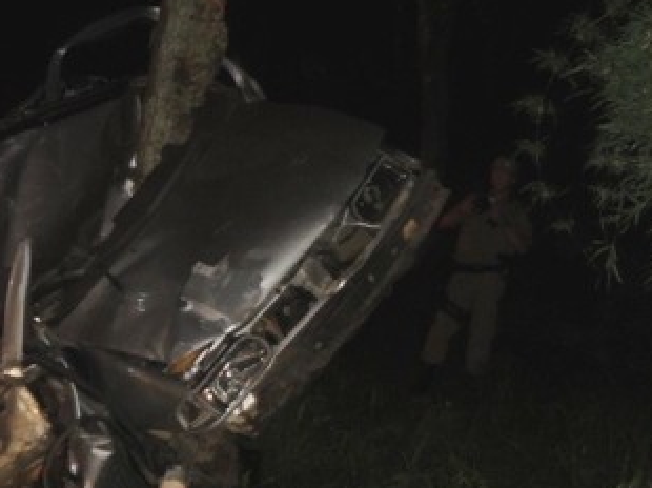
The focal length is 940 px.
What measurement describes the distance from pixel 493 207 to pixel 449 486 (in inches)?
89.2

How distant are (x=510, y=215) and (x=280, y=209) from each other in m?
2.52

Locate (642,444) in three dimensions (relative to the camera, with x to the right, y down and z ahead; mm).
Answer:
(1334, 858, 4167)

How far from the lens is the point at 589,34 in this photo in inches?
103

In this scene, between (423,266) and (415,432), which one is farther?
(423,266)

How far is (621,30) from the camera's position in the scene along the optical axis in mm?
2573

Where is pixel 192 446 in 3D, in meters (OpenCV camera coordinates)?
(-0.46, 0.70, 3.19)

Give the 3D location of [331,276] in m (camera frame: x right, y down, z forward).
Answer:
(0.02, 0.12, 3.34)

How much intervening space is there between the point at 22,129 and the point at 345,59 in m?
17.1

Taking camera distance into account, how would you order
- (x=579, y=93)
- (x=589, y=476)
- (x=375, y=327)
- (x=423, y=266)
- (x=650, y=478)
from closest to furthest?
(x=579, y=93)
(x=650, y=478)
(x=589, y=476)
(x=375, y=327)
(x=423, y=266)

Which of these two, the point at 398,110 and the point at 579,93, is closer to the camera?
the point at 579,93

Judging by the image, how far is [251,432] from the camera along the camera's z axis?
124 inches

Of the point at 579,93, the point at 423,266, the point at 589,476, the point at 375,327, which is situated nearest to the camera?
the point at 579,93

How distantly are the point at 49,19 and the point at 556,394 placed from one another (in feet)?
74.1

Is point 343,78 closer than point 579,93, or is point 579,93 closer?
point 579,93

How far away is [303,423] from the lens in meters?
4.47

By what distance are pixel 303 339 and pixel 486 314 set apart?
103 inches

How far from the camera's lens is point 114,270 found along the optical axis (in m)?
3.36

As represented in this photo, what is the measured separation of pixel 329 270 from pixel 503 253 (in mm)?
2453

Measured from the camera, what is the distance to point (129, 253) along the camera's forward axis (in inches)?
134

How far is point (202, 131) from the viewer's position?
3.89m

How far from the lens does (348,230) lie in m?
3.41

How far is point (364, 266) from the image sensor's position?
3434 mm
